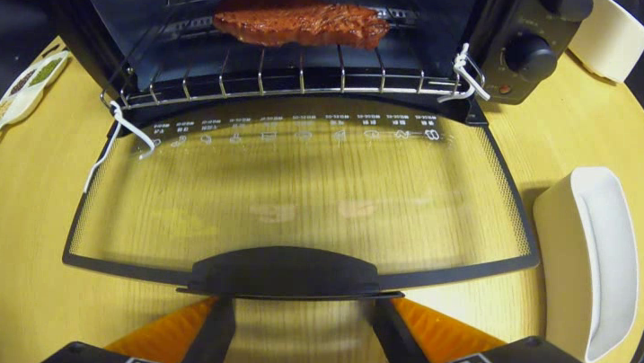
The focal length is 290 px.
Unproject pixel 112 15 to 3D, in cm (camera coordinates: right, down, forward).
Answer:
(-14.0, -13.2, 13.0)

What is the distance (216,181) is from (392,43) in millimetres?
189

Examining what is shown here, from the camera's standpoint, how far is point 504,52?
5.54 inches

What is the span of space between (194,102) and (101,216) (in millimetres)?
118

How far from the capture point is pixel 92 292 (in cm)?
14.4

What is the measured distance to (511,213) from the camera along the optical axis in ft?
0.56

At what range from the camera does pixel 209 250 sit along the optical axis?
159 millimetres

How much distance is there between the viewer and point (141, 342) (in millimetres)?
82

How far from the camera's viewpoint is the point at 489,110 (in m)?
0.21

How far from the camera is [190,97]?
172 mm

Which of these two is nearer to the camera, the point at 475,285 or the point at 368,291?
the point at 368,291

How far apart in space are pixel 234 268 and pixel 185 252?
0.06 metres

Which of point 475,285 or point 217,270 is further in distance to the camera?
point 475,285

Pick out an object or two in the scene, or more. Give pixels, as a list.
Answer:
- white rectangular dish (595,259)
- small patterned plate (25,92)
- black toaster oven (531,16)
- wire rack (275,75)

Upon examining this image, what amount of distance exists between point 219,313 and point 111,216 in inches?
4.64

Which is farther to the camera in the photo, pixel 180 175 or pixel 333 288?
pixel 180 175

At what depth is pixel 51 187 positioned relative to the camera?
17.3cm

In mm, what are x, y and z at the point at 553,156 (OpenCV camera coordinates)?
(204, -24, 197)
